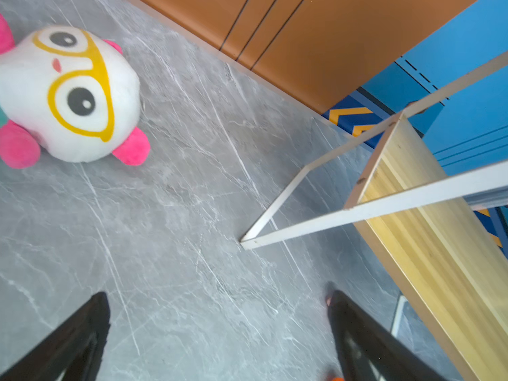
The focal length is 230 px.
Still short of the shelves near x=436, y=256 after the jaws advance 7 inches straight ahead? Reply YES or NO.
NO
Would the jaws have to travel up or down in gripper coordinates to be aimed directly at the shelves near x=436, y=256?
down
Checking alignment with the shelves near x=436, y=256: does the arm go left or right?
right
